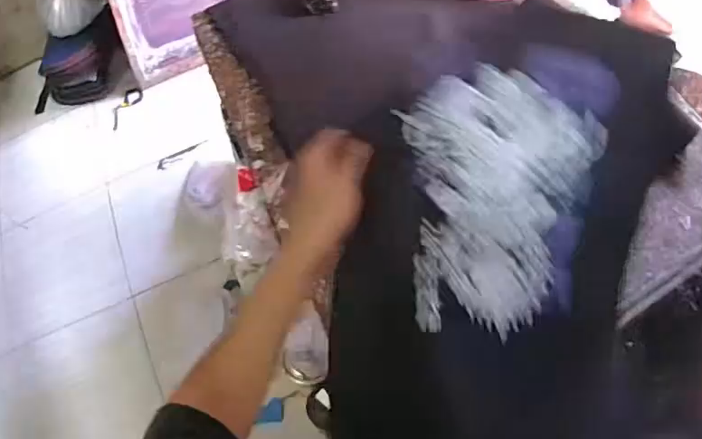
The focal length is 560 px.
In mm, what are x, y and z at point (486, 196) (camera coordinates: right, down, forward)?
(137, -22, 553)

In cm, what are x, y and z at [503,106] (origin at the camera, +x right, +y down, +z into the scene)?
(15.0, -11.1, 52.6)

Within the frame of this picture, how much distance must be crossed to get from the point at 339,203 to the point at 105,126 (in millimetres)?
1340

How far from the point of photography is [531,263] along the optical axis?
0.56m

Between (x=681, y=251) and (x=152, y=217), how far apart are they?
120.4cm

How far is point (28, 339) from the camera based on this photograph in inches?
46.02

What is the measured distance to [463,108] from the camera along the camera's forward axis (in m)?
0.53

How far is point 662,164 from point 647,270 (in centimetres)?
15.5

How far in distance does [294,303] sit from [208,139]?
3.642 feet

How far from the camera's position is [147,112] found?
1.59 metres

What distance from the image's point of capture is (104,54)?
1.61 metres

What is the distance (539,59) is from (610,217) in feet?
0.65

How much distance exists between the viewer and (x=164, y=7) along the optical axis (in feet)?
5.11

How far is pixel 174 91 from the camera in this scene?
1622 mm

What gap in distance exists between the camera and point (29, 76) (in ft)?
5.50

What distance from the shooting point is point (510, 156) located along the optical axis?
1.780 feet

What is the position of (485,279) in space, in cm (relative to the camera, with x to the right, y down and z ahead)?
(12.9, 5.9, 52.7)
